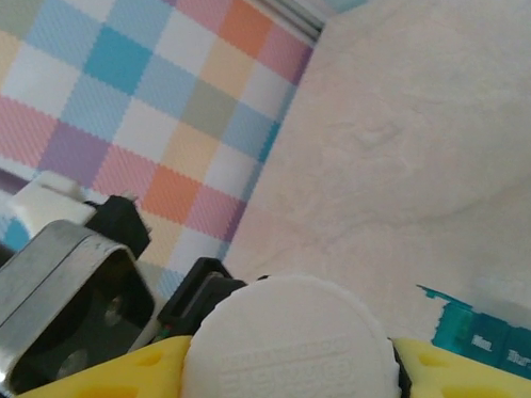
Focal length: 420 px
Q1. Depth of the round white cap from the viewer, in m? Answer in JSON.
A1. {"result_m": 0.07}

